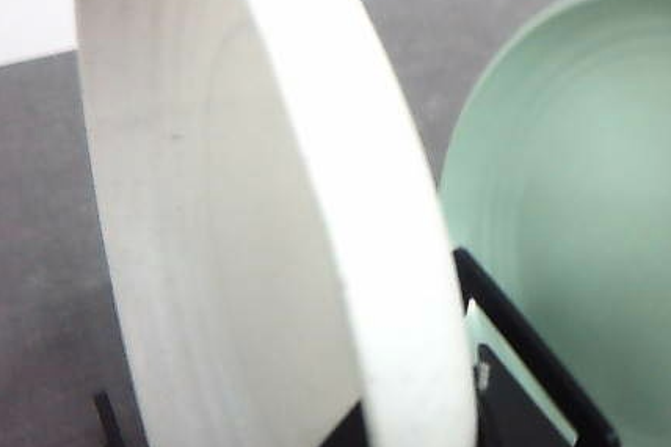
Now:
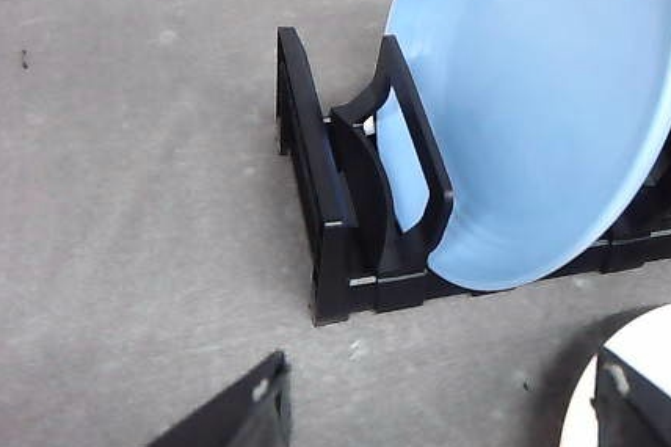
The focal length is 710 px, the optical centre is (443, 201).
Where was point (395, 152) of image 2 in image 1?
out of view
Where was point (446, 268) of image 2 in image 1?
out of view
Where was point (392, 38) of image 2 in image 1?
out of view
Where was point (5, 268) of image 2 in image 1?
out of view
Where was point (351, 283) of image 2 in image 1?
out of view
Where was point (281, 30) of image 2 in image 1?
out of view
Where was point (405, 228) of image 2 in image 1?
out of view
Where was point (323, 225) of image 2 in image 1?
out of view
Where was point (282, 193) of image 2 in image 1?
out of view
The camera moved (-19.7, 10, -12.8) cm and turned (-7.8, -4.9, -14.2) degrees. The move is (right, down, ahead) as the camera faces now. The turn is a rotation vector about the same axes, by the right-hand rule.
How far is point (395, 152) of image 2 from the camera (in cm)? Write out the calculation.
Same point in image 1: out of view, so can't triangulate
Estimated depth ≈ 38.3 cm
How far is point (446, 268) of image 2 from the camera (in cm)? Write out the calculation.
Same point in image 1: out of view, so can't triangulate
Estimated depth ≈ 33.3 cm
